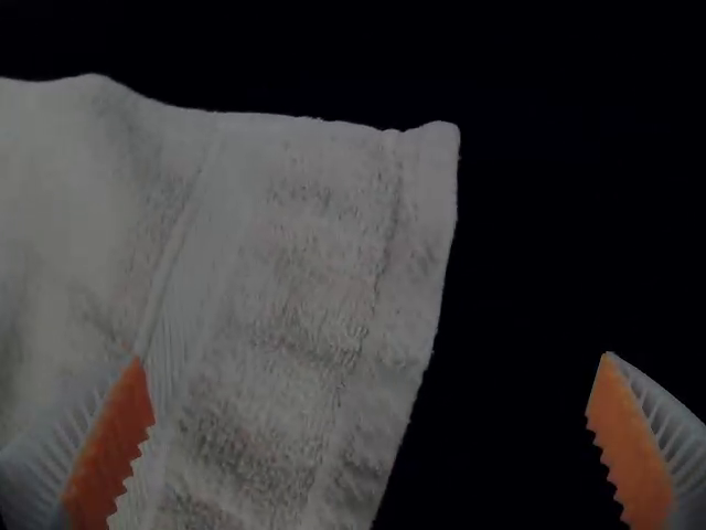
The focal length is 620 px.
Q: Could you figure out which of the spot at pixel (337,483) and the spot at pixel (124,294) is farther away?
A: The spot at pixel (124,294)
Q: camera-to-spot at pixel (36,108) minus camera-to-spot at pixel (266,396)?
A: Roughly 49 mm
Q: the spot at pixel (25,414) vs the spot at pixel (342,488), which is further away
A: The spot at pixel (25,414)
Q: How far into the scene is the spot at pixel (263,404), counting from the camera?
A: Roughly 168 mm
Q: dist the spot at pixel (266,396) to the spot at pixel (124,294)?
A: Roughly 63 mm
